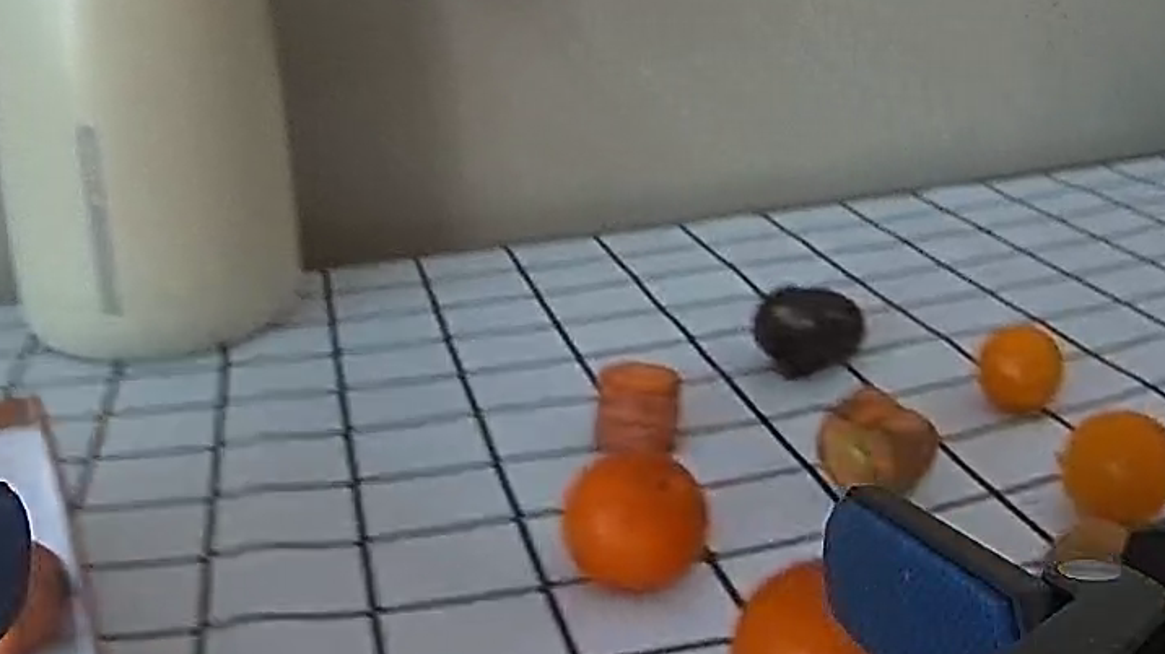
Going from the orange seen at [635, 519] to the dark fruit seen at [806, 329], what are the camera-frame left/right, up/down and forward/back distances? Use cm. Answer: 8.5 right, 3.5 up, 12.7 forward
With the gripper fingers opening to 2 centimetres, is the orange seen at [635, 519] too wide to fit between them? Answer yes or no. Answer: yes
